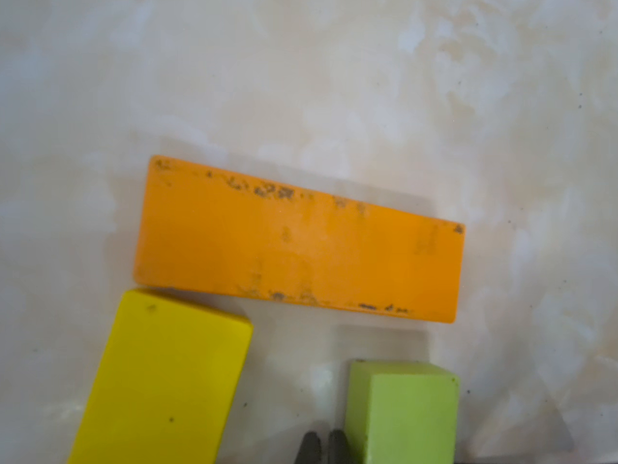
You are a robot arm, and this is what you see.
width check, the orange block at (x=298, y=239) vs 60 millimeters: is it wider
no

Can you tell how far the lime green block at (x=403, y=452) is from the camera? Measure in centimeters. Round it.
Looks like 9 centimeters.

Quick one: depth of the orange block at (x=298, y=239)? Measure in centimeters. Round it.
The orange block at (x=298, y=239) sits about 8 centimeters away.

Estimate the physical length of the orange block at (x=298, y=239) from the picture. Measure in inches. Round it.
3 inches end to end.

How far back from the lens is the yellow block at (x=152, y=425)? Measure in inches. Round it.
That's 3 inches.

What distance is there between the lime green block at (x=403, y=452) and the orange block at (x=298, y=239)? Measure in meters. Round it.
My estimate is 0.06 meters.

